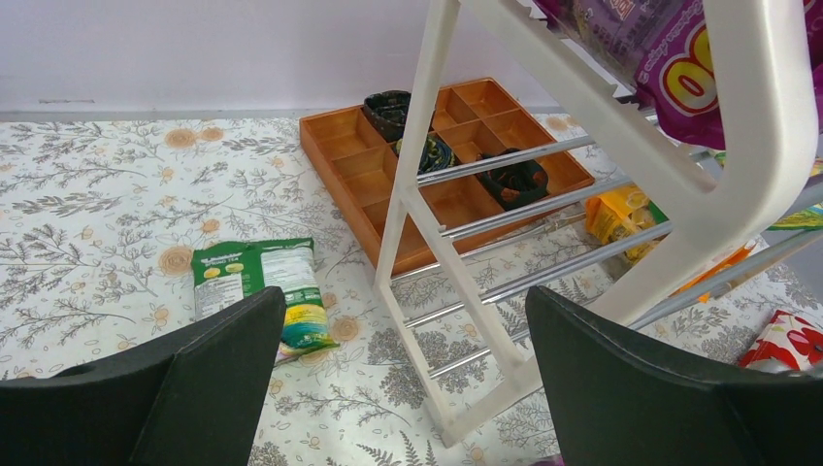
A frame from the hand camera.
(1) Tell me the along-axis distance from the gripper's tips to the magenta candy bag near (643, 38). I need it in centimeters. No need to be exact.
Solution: 6 cm
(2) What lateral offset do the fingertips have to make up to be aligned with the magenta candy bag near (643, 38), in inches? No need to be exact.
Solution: 3 in to the right
